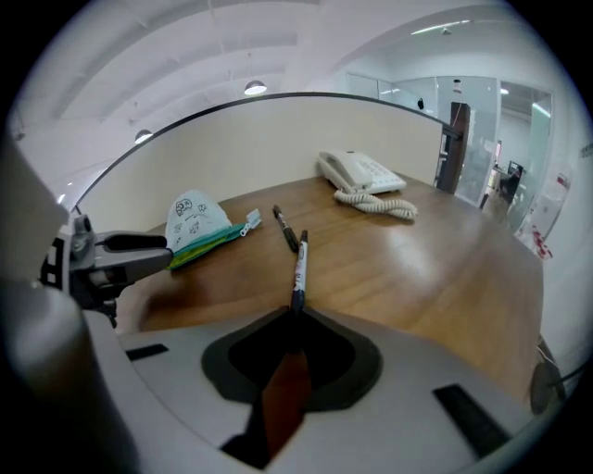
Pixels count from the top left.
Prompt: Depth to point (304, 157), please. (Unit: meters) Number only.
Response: 0.405

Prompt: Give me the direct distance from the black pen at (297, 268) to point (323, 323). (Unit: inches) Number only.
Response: 3.1

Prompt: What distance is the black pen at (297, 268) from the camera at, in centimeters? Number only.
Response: 15.0

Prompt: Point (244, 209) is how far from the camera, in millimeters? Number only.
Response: 321

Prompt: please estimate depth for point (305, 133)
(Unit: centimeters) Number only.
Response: 36.5

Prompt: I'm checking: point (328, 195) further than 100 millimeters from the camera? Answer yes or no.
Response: yes

